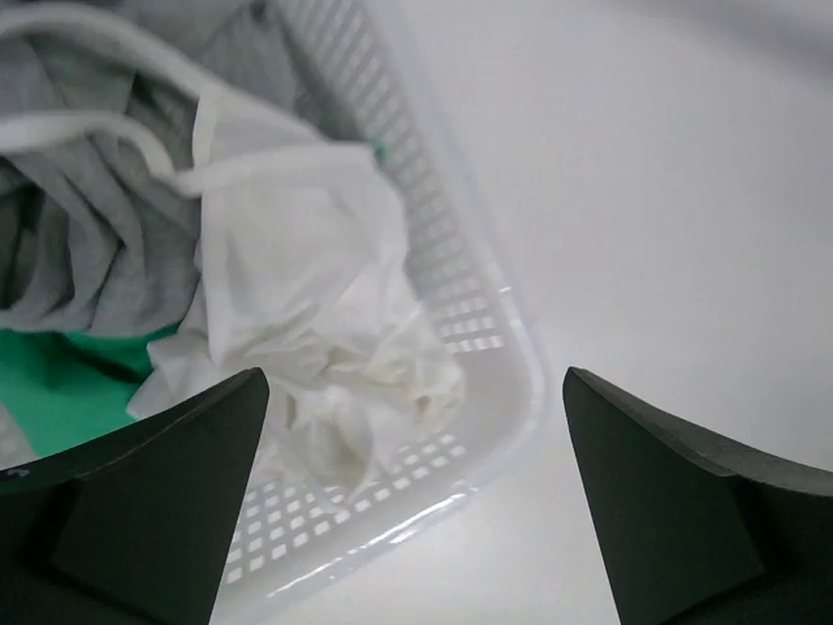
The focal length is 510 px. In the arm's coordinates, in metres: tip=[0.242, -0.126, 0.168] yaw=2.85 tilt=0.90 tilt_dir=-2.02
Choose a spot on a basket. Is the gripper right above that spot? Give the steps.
Basket: at (501, 392)
Spot straight below the gripper: (377, 357)
Error right in the picture ≈ 0.062 m
Error up in the picture ≈ -0.018 m
Picture right, in the arm's axes = (cos(yaw), sin(yaw)) = (cos(2.85), sin(2.85)) = (-0.958, 0.287)
Picture up, in the arm's axes = (-sin(yaw), cos(yaw)) = (-0.287, -0.958)
Move = error right × picture right + error up × picture up = 0.062 × (-0.958, 0.287) + (-0.018) × (-0.287, -0.958) = (-0.054, 0.035) m
New position = tip + move = (0.242, -0.126) + (-0.054, 0.035) = (0.188, -0.091) m
Length of the move = √((-0.054)² + 0.035²) = 0.064 m
Lined up (within 0.02 m)? 0.064 ≥ 0.02, so no
